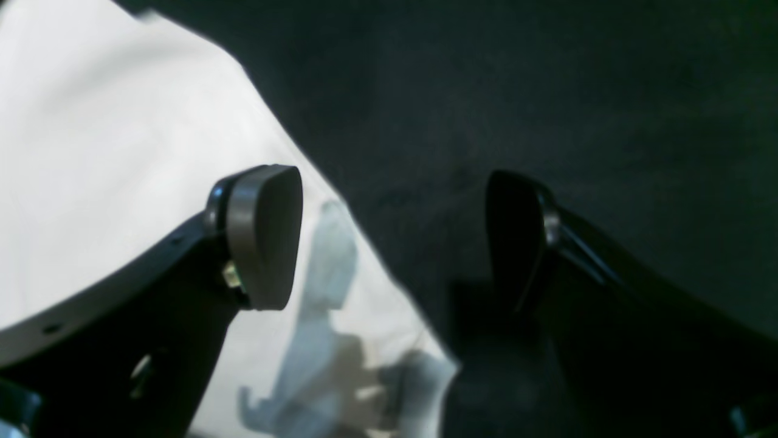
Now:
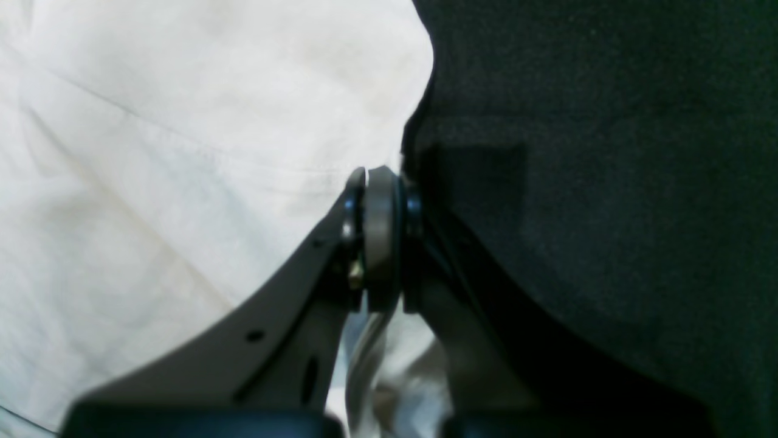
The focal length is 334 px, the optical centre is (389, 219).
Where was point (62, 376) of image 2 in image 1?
out of view
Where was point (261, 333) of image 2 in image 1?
on the gripper
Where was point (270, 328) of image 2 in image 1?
on the gripper
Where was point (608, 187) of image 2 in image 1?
[417, 246]
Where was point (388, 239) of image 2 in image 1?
moved
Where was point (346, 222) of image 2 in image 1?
on the gripper
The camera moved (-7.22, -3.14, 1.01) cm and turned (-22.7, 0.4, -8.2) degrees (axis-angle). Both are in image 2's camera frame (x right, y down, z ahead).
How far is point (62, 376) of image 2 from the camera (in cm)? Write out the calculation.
Same point in image 1: out of view, so can't triangulate
Depth ≈ 19.8 cm
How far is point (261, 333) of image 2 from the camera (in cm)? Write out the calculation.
Same point in image 1: it moves with the camera, so can't triangulate
Depth ≈ 5.9 cm
